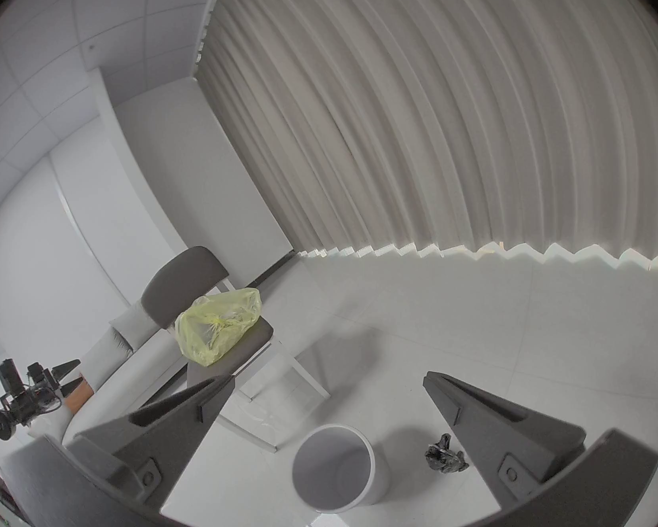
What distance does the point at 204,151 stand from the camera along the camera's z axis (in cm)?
209.3

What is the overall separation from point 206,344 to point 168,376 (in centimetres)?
138.9

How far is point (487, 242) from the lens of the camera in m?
1.019

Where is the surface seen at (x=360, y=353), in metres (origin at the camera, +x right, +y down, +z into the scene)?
(0.148, 0.423, 0.919)

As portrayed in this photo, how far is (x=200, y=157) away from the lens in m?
2.073

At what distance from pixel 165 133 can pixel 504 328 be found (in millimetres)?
3356

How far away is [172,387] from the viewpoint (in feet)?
4.577

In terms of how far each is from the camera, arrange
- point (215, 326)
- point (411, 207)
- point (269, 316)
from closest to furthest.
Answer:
point (215, 326) → point (411, 207) → point (269, 316)

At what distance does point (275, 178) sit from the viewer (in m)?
2.103

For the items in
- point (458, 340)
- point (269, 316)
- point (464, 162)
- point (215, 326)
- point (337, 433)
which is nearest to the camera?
point (337, 433)

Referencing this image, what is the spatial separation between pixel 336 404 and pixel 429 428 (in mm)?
383

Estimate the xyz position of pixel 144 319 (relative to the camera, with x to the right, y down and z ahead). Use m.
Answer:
(-1.800, 0.523, 1.540)

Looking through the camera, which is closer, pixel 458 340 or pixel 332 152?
pixel 458 340

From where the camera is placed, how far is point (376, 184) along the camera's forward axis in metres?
1.326

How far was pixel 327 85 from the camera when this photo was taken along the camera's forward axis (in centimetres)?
107.6

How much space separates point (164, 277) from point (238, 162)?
2142 millimetres

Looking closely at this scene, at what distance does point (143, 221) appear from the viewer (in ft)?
5.097

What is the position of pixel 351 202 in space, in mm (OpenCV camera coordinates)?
(177, -474, 1577)

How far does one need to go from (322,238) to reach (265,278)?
983 mm

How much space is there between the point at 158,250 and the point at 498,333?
2.691 metres

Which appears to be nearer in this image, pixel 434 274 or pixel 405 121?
pixel 405 121

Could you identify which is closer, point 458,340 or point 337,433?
point 337,433

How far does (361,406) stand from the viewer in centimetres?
68.5
